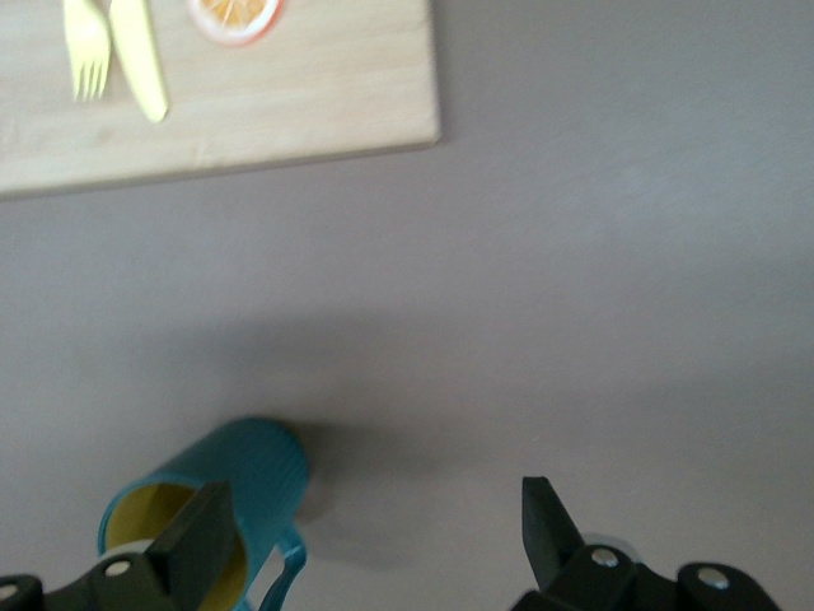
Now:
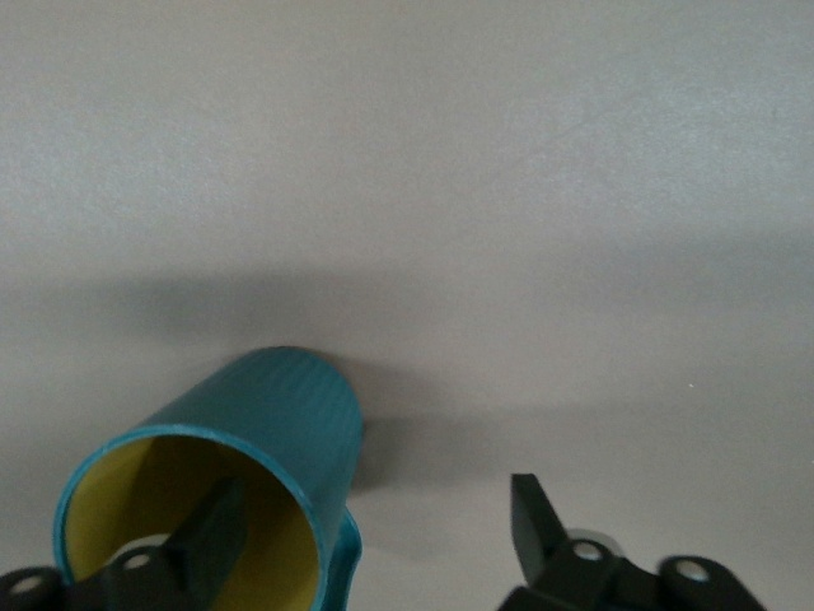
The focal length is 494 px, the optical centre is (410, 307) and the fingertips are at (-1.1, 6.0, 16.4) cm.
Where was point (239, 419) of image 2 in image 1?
[214, 471]
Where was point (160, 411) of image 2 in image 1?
[165, 464]
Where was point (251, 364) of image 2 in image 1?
[234, 430]
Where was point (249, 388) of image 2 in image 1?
[227, 449]
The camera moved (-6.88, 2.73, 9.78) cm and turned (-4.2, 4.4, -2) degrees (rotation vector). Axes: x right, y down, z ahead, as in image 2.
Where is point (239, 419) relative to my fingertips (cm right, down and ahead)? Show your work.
Same point in image 1: (214, 471)
Lens distortion: small
With the camera's turn undone = (214, 471) rotated by (4.2, -4.4, 2) degrees = (168, 429)
Shift in x = 168 - 239 = -71 px
Pixels from centre = 168 - 410 = -242 px
Depth = (focal length * move right - pixels from centre * move ahead) / shift = (494 * (-6.88) - (-242) * 9.78) / (-71) = (-3398.72 - (-2366.76)) / (-71) = -1031.96 / (-71) = 14.5 cm
Right of the camera = (x - centre x) * depth / focal length = (239 - 410) * 14.5 / 494 = -5.0 cm
Down from the camera = (y - centre y) * depth / focal length = (419 - 307) * 14.5 / 494 = 3.3 cm
Offset = (right, down, depth) - fingertips = (-5.0, 3.3, 14.5) - (-1.1, 6.0, 16.4) = (-3.9, -2.7, -1.9) cm
Would the fingertips close on that exact spot? no
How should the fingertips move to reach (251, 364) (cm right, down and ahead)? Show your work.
Same point in image 1: (234, 430)
Lens distortion: small
With the camera's turn undone = (234, 430) rotated by (4.2, -4.4, 2) degrees = (189, 388)
Shift in x = 189 - 251 = -62 px
Pixels from centre = 189 - 410 = -221 px
Depth = (focal length * move right - pixels from centre * move ahead) / shift = (494 * (-6.88) - (-221) * 9.78) / (-62) = (-3398.72 - (-2161.38)) / (-62) = -1237.34 / (-62) = 20.0 cm
Right of the camera = (x - centre x) * depth / focal length = (251 - 410) * 20.0 / 494 = -6.4 cm
Down from the camera = (y - centre y) * depth / focal length = (364 - 307) * 20.0 / 494 = 2.3 cm
Offset = (right, down, depth) - fingertips = (-6.4, 2.3, 20.0) - (-1.1, 6.0, 16.4) = (-5.3, -3.7, 3.6) cm
Would the fingertips close on that exact spot? no
